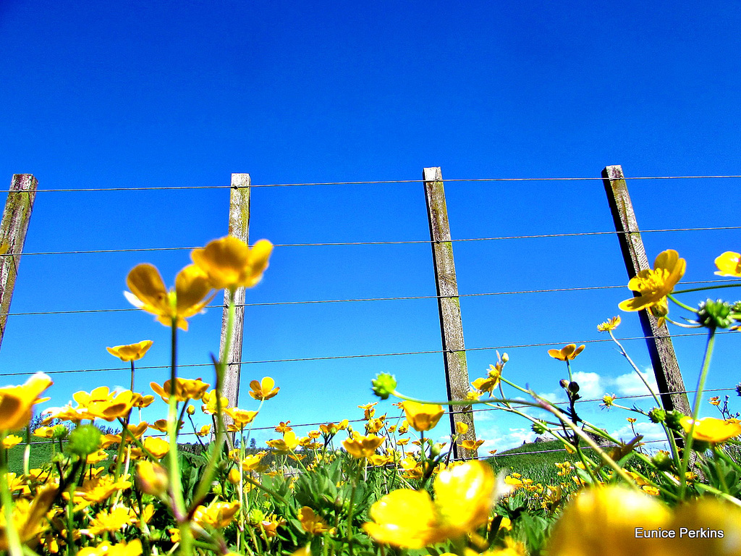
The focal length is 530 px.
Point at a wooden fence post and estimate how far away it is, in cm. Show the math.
Pixel: (449, 305)
Edge pixels: (431, 169), (471, 456)
Apparent span = √((471 − 431)² + (456 − 169)²) = 290 px
Actual span ≈ 96.4 cm
Distance from the camera = focal length × actual span / apparent span = 530 × 96.4 / 290 = 176.2 cm
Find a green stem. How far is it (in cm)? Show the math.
Pixel: (219, 413)
Edge pixels: (192, 510), (233, 292)
Apparent span = √((233 − 192)² + (510 − 292)²) = 222 px
Actual span ≈ 13.1 cm
Distance from the camera = focal length × actual span / apparent span = 530 × 13.1 / 222 = 31.3 cm
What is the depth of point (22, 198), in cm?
187.0
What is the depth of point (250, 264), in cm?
36.2
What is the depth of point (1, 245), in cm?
179.3
